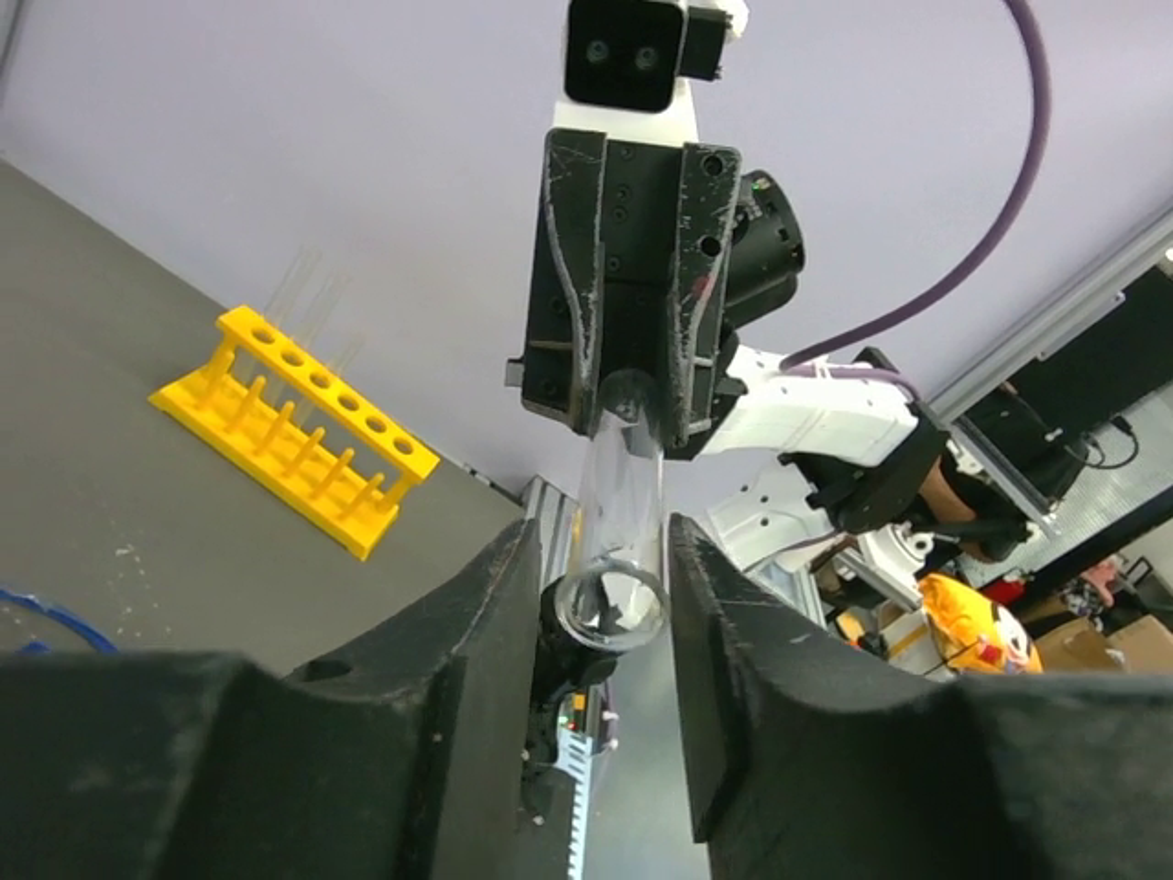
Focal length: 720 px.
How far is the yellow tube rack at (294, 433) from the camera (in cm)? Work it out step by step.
Real span ≈ 21.9 cm
Edge pixels: (208, 361), (399, 507)
Span in pixels = √((399 − 208)² + (507 − 361)²) = 240 px
Depth = focal length × real span / span in pixels = 720 × 21.9 / 240 = 65.7 cm
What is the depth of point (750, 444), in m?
0.468
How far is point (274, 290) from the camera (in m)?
0.824
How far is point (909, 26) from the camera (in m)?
0.645
